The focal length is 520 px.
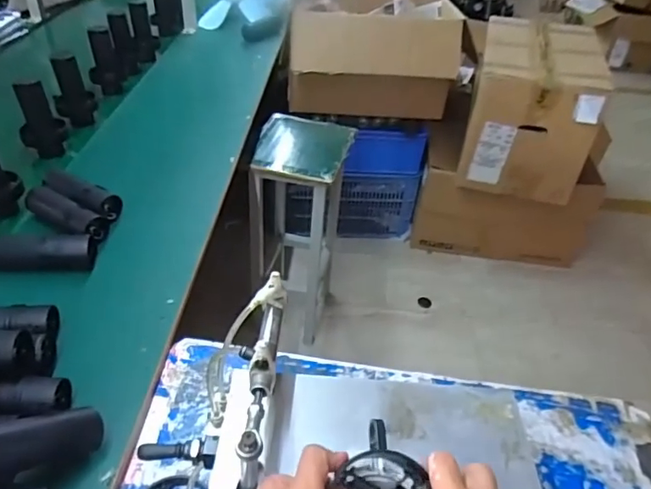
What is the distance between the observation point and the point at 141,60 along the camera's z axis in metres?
1.672

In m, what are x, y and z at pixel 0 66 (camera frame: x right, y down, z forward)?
(-1.026, -0.561, 1.647)

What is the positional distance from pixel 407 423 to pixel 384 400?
33mm

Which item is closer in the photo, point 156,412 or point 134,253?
point 156,412

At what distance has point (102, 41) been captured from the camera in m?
1.370

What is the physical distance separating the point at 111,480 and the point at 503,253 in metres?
1.745

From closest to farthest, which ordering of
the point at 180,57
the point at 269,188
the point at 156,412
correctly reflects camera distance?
the point at 156,412, the point at 269,188, the point at 180,57

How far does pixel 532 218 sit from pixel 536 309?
36.7 centimetres

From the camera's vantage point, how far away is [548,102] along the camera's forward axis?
1617 millimetres

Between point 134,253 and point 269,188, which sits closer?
point 134,253

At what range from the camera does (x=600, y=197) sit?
6.360 ft

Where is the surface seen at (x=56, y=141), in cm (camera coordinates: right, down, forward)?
(-60.0, -23.0, 116.0)

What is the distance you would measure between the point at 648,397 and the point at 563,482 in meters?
1.286

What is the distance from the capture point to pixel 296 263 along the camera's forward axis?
2.057 metres

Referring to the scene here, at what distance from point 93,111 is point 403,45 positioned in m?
1.020

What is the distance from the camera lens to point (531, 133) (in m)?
1.708

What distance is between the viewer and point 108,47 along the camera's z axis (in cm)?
138.8

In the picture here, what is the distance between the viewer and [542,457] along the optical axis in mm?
677

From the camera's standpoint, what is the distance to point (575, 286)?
207.1 centimetres

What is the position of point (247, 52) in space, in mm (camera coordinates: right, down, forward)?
(-279, -689, 1899)

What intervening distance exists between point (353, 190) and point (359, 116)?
0.310 meters

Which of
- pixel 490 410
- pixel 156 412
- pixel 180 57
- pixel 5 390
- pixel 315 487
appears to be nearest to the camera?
pixel 315 487

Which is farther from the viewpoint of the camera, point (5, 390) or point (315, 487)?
point (5, 390)
